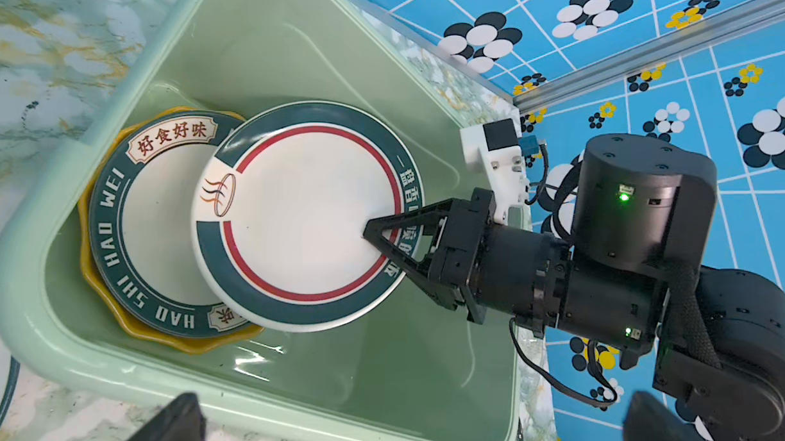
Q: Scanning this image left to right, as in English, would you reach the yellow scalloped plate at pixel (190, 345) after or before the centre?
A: before
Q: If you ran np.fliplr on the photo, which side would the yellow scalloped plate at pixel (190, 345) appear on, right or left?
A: right
